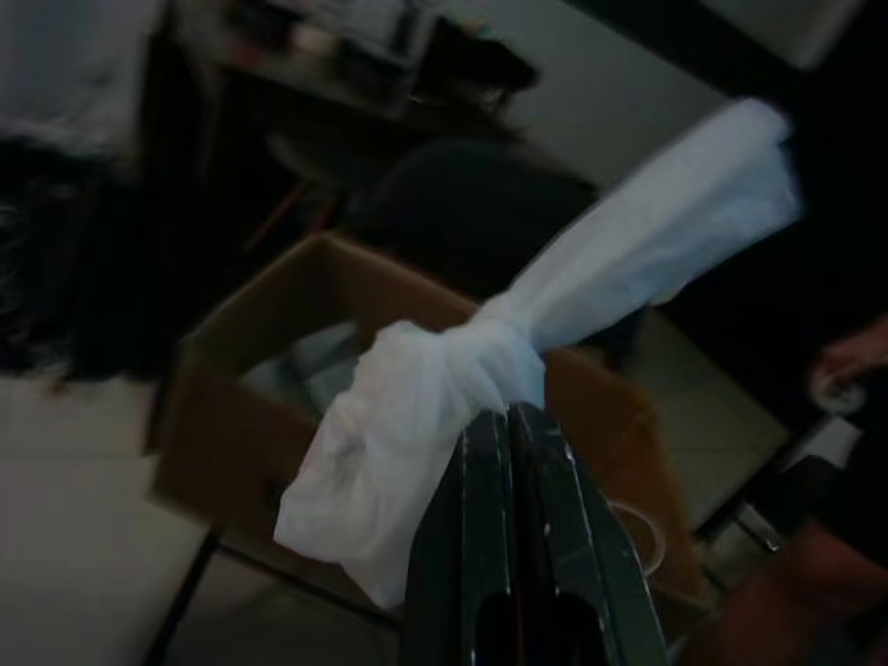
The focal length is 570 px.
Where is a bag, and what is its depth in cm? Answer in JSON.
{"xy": [458, 389], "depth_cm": 11.0}
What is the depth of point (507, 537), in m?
0.07
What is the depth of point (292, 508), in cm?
12.7
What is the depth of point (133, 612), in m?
0.79
